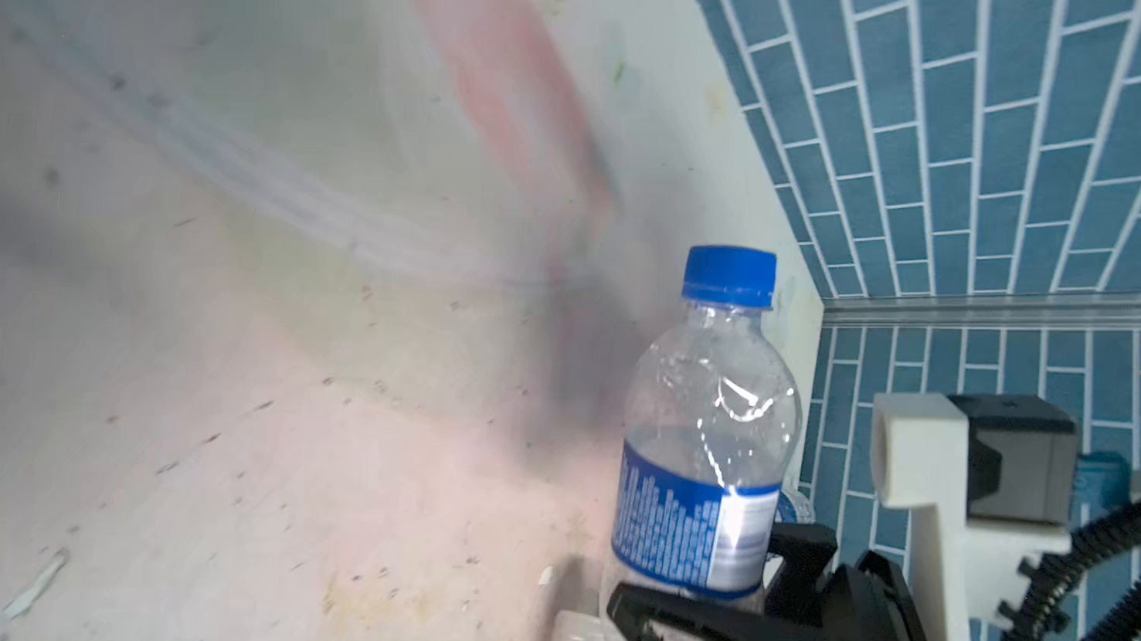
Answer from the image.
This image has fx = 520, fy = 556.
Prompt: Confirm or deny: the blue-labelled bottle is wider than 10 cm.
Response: no

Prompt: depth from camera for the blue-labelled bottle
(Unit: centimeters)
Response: 17.8 cm

